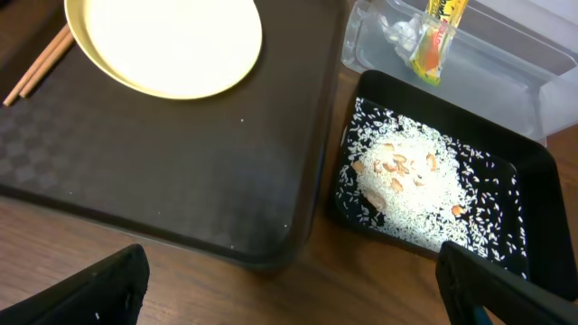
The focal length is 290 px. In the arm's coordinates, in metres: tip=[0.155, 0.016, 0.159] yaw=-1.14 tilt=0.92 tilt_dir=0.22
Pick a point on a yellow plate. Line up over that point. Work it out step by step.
Yellow plate: at (175, 48)
Spot straight below the gripper: (233, 290)
Offset right in the picture ≈ -0.085 m
Offset up in the picture ≈ 0.243 m
Picture right, in the arm's axes = (cos(yaw), sin(yaw)) = (cos(-1.14), sin(-1.14)) = (0.418, -0.909)
Picture up, in the arm's axes = (-sin(yaw), cos(yaw)) = (0.909, 0.418)
Move = offset right × picture right + offset up × picture up = -0.085 × (0.418, -0.909) + 0.243 × (0.909, 0.418) = (0.185, 0.179) m
Goal = tip + move = (0.155, 0.016) + (0.185, 0.179) = (0.340, 0.195) m
Distance to move = √(0.185² + 0.179²) = 0.257 m
Lined up already (within 0.02 m)? 0.257 ≥ 0.02, so no
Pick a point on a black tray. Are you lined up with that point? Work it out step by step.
Black tray: at (191, 171)
Spot straight below the gripper: (233, 290)
Offset right in the picture ≈ -0.047 m
Offset up in the picture ≈ 0.101 m
Picture right, in the arm's axes = (cos(yaw), sin(yaw)) = (cos(-1.14), sin(-1.14)) = (0.418, -0.909)
Picture up, in the arm's axes = (-sin(yaw), cos(yaw)) = (0.909, 0.418)
Move = offset right × picture right + offset up × picture up = -0.047 × (0.418, -0.909) + 0.101 × (0.909, 0.418) = (0.072, 0.085) m
Goal = tip + move = (0.155, 0.016) + (0.072, 0.085) = (0.227, 0.101) m
Distance to move = √(0.072² + 0.085²) = 0.111 m
Lined up (within 0.02 m)? 0.111 ≥ 0.02, so no
